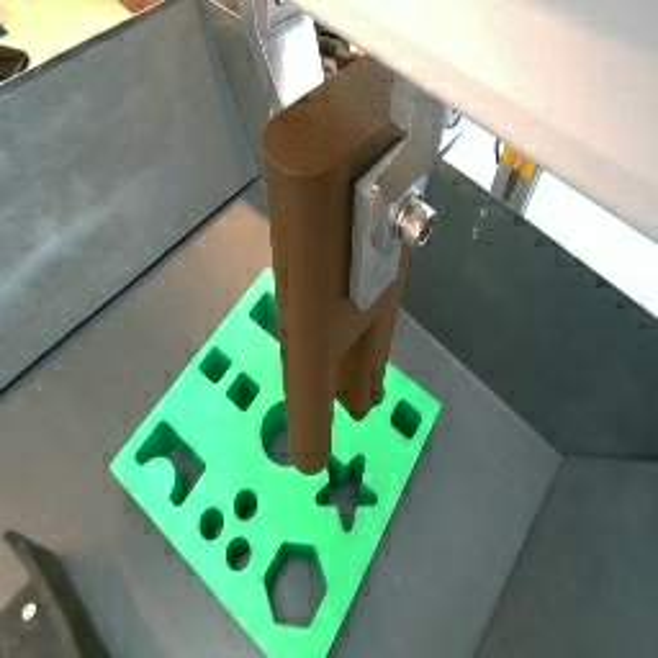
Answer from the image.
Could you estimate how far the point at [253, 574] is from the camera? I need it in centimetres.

33.3

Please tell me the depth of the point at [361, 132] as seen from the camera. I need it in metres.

0.112

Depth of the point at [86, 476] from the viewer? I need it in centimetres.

41.4

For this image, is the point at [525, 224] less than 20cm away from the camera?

no

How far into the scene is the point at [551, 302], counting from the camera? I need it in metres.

0.389

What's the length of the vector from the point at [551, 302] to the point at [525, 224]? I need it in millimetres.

62

